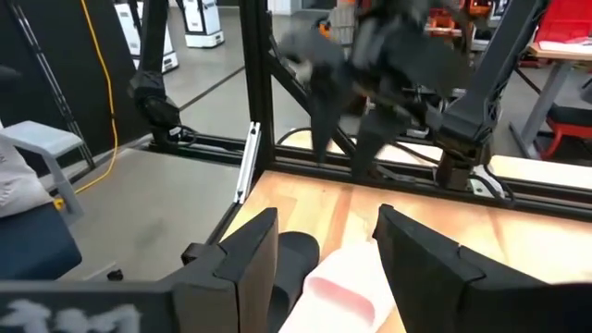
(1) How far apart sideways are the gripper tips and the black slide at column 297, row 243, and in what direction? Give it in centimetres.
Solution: 1.1cm to the left.
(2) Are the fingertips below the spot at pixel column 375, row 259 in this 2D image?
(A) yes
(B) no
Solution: B
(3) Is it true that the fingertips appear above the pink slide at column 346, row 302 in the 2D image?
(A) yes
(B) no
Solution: A
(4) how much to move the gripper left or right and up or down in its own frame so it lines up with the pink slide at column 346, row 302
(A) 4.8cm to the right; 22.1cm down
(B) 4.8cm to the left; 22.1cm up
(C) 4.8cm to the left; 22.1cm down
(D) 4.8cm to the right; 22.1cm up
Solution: A
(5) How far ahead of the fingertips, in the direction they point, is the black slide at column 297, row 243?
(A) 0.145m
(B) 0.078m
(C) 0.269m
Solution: C
